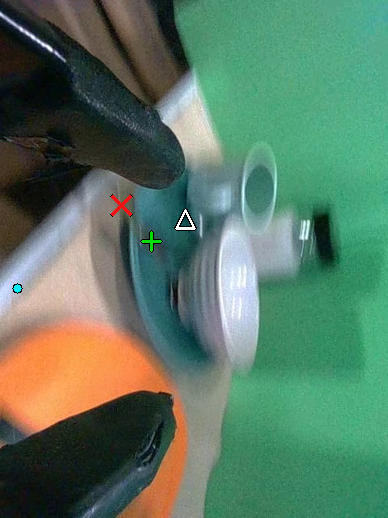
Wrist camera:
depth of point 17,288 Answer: About 8 in
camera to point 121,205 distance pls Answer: About 12 in
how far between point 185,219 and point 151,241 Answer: About 3 in
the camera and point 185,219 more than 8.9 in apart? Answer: Yes
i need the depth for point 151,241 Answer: About 13 in
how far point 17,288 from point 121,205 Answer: About 5 in
